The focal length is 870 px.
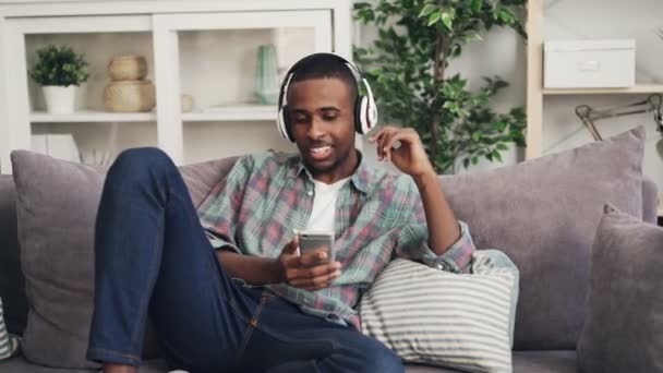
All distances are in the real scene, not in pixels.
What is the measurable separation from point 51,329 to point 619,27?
2107mm

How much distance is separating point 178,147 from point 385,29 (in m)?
0.82

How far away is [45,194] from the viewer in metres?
1.68

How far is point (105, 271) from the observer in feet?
4.60

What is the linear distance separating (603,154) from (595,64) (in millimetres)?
995

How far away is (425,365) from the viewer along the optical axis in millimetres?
1573

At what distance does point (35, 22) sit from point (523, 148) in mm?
1685

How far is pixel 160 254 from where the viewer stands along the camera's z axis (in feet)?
4.81

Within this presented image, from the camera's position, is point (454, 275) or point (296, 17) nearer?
point (454, 275)

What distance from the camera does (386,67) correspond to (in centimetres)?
287

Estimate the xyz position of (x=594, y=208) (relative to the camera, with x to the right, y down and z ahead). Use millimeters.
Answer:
(506, 43, 1671)

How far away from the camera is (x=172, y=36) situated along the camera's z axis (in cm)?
278

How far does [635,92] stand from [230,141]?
4.21ft

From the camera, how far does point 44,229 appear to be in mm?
1665

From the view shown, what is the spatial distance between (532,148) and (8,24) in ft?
5.72

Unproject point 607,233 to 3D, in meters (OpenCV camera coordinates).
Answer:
(0.49, 0.08, 1.53)

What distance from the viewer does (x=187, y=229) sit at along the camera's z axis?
152 cm

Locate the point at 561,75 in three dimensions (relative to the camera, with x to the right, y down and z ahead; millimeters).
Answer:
(699, -337, 2650)

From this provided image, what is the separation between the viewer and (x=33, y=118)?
9.47ft

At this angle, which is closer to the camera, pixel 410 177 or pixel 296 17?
pixel 410 177

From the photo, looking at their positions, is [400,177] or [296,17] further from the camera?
[296,17]
